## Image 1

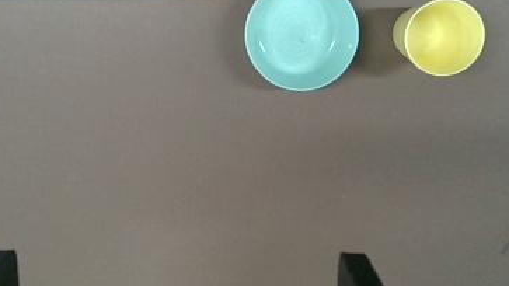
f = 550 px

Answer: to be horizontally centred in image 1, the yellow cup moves left.
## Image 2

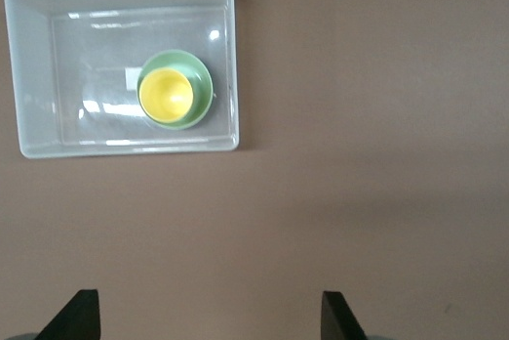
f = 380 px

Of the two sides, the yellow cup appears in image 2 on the left.
